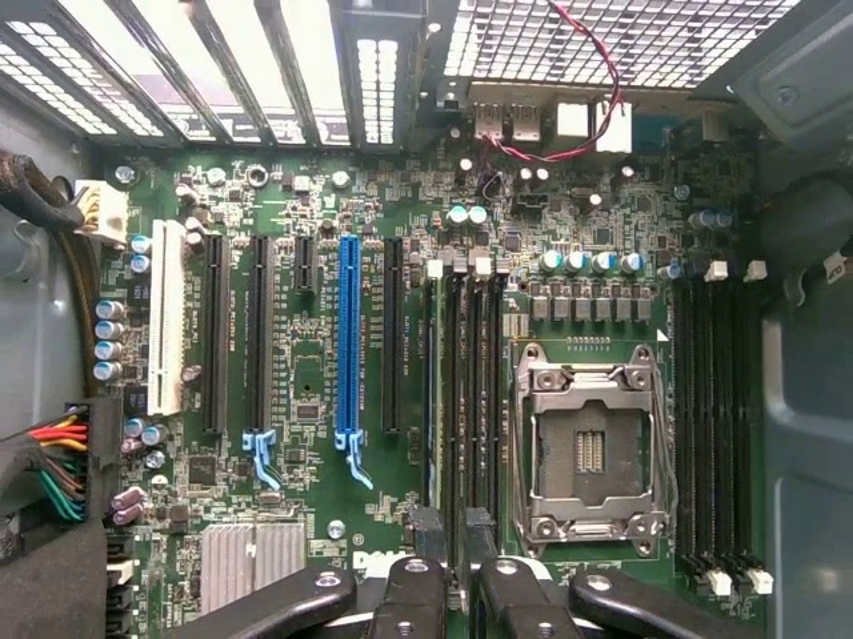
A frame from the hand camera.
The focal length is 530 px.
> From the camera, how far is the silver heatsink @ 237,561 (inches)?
Roughly 9.3 inches.
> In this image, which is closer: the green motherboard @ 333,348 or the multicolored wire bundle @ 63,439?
the multicolored wire bundle
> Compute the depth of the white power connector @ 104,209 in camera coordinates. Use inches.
Approximately 8.9 inches.
